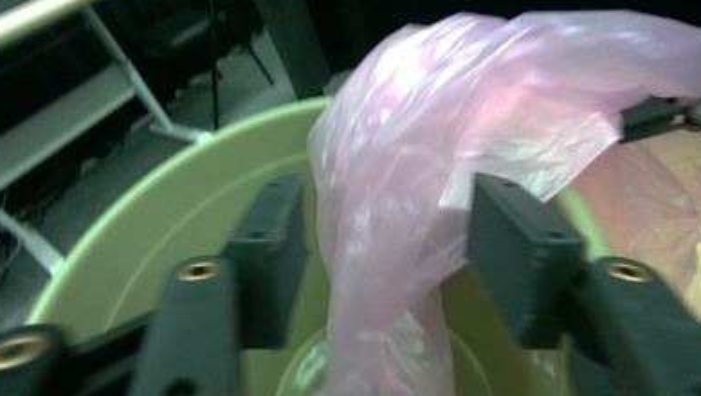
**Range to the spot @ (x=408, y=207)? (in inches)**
5

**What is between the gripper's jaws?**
Thin pink plastic

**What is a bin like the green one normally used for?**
It is normally used for holding rubbish or other items.

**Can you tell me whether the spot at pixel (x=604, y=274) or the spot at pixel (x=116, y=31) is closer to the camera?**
spot at pixel (x=604, y=274)

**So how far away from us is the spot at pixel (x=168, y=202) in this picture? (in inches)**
8

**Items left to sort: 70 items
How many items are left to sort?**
There are 70 items left to sort.

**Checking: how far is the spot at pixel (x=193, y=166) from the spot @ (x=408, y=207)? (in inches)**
5

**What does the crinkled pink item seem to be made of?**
Thin plastic film

